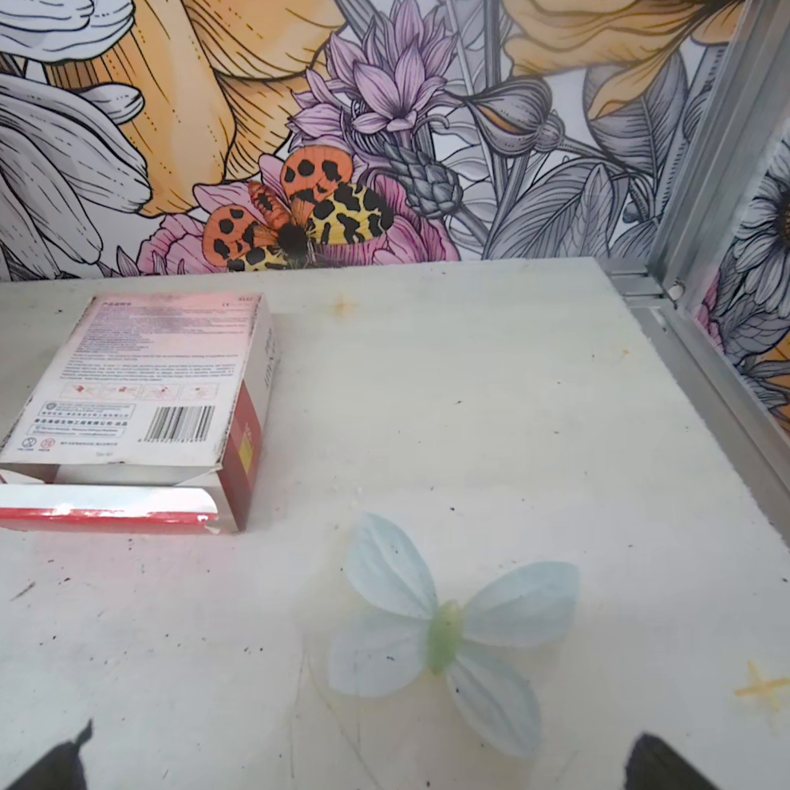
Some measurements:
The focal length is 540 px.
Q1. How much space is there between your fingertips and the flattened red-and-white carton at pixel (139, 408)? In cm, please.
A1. The flattened red-and-white carton at pixel (139, 408) is 20.2 cm away.

